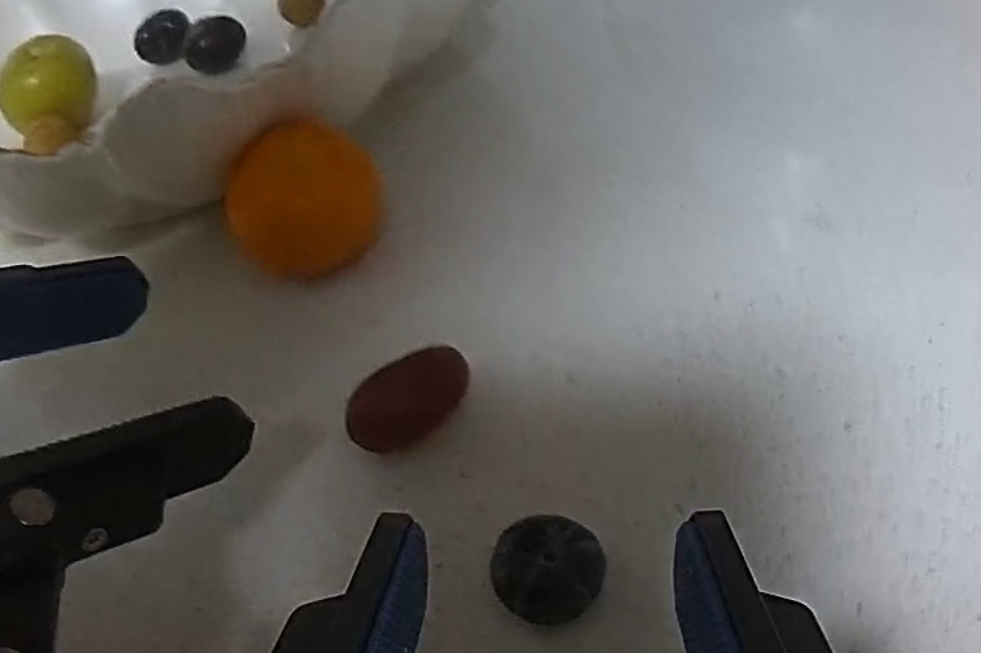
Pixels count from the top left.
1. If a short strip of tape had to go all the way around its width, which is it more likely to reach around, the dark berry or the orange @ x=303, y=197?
The dark berry
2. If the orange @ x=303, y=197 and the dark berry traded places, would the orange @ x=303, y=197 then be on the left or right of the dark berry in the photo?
Right
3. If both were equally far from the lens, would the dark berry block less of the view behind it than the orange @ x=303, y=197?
Yes
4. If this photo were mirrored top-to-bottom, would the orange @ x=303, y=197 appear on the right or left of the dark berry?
Left
